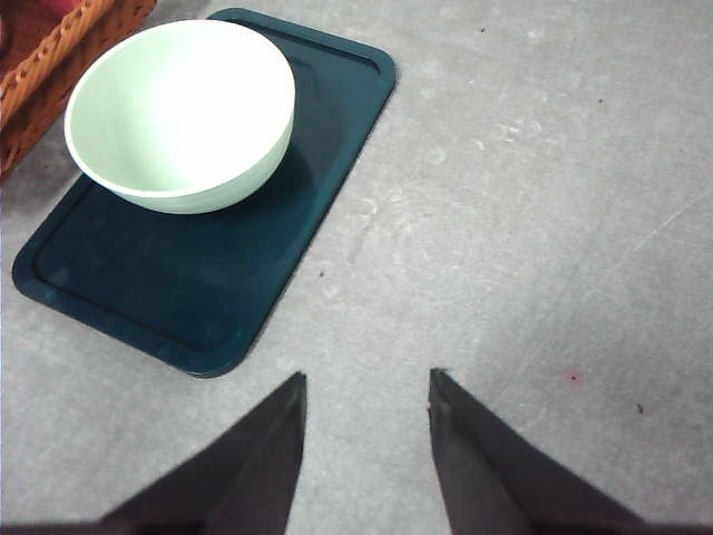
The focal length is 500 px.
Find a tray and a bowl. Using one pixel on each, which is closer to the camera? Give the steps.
Tray: at (182, 287), depth ≈ 31.0 cm
Bowl: at (179, 117), depth ≈ 34.3 cm
Compare the depths: 31.0 < 34.3
Closer: tray
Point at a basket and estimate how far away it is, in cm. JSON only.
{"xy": [52, 49], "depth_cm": 30.6}
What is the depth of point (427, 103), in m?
0.369
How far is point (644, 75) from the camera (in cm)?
37.4
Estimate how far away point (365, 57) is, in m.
0.379
